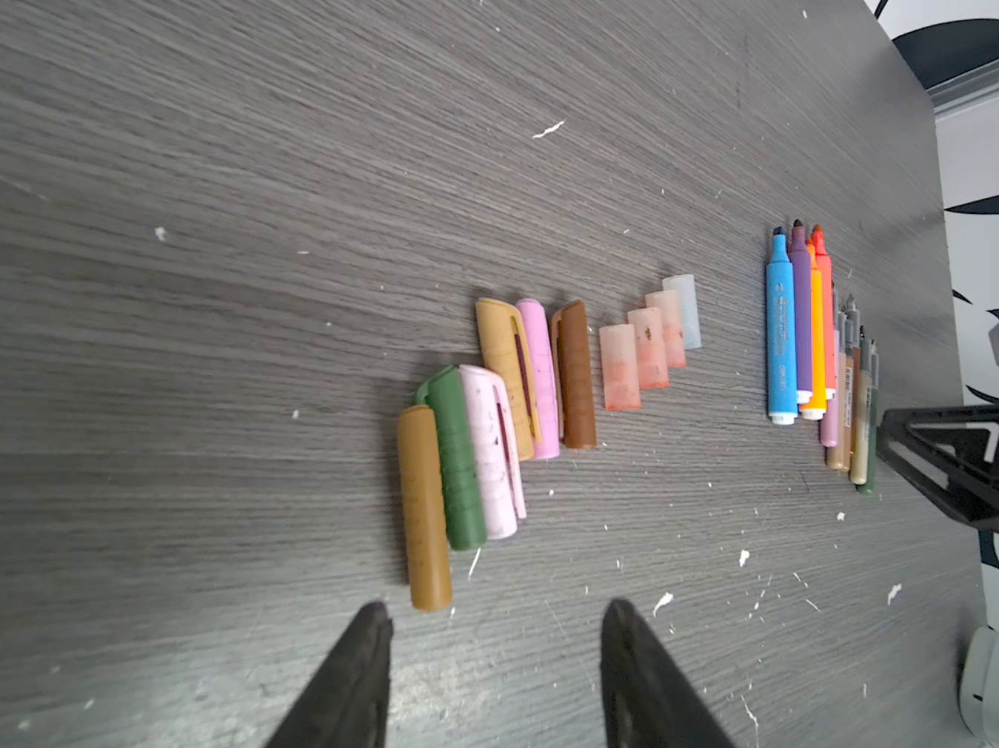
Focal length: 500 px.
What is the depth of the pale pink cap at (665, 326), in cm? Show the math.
Actual span ≈ 3.5 cm
Edges: (661, 291), (670, 366)
Apparent span = √((670 - 661)² + (366 - 291)²) = 76 px
Depth = focal length × actual span / apparent span = 500 × 3.5 / 76 = 23.0 cm
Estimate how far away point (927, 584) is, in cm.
45.5
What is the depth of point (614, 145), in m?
0.253
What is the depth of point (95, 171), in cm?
12.7
